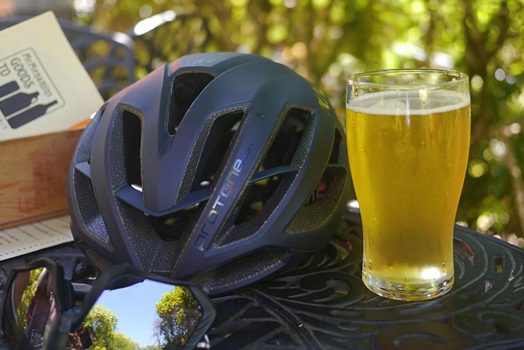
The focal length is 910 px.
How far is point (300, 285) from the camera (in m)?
0.657
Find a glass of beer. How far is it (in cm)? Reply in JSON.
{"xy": [408, 175], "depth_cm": 60.5}
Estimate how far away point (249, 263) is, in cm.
66.1
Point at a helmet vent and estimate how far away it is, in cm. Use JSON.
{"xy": [269, 186], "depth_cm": 78.1}
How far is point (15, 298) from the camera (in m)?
0.617
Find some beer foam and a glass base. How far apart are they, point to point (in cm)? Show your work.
Beer foam: pixel (408, 101), depth ≈ 59.4 cm
Glass base: pixel (407, 288), depth ≈ 63.2 cm
Gap across the image ≈ 12.6 cm
Depth gap = 63.2 - 59.4 = 3.8 cm
Straight-line distance = √(gap across the image² + depth gap²) = √(12.6² + 3.8²) = 13.2 cm
